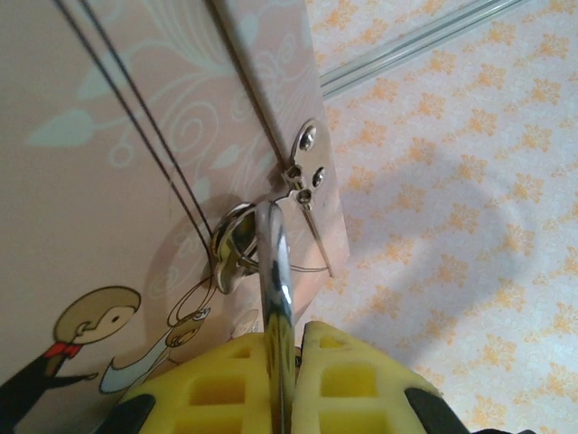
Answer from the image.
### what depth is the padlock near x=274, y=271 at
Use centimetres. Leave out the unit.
6.5

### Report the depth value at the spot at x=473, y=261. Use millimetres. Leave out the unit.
597

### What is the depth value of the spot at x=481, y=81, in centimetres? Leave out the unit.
66.8

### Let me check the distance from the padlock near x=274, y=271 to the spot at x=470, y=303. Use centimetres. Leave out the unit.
61.7

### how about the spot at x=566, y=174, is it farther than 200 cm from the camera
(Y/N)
N.

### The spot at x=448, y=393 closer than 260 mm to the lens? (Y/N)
N.

